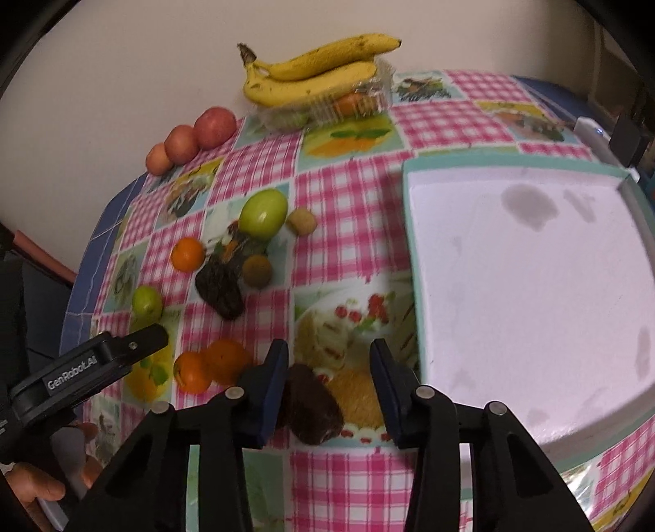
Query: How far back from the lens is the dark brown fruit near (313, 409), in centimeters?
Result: 12.6 centimeters.
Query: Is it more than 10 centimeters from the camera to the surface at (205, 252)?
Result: Yes.
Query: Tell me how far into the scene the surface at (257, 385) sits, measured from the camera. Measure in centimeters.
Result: 8.4 centimeters.
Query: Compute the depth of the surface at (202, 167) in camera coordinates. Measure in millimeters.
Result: 336 millimeters.
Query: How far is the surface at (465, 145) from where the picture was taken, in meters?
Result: 0.190 meters.
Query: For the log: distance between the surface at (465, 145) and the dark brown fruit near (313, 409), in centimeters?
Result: 25.5 centimeters.
